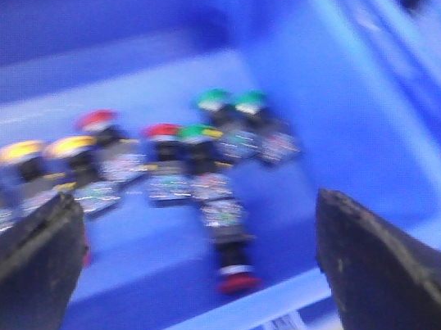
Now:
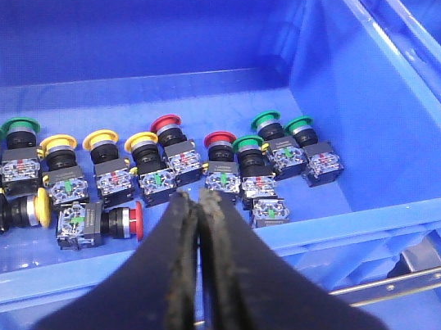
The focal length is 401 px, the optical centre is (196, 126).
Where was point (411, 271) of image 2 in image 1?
hidden
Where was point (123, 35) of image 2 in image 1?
[24, 16]
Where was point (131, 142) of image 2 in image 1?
[57, 149]
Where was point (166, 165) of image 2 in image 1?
[104, 174]
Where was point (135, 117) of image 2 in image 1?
[60, 112]
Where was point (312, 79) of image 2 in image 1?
[261, 44]
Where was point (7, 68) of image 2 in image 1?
out of view
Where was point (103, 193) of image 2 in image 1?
hidden
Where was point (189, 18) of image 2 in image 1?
out of view
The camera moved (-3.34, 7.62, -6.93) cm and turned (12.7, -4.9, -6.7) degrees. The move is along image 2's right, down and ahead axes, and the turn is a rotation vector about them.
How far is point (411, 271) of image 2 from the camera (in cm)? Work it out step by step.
In image 1: hidden, so can't triangulate
Estimated depth ≈ 36.9 cm
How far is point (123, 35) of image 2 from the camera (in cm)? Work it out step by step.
In image 1: (24, 16)
Lens distortion: small
With the camera's turn undone = (24, 16) rotated by (-12.7, 4.9, 6.7) degrees = (77, 93)
Shift in y = 93 − 35 = 58 px
Pixels from centre = 93 − 126 = -33 px
Depth = (focal length × move down − pixels from centre × move ahead) ÷ shift = (401 × 7.62 − (-33) × (-6.93)) ÷ 58 = (3055.62 − 228.69) ÷ 58 = 2826.93 ÷ 58 = 48.7 cm
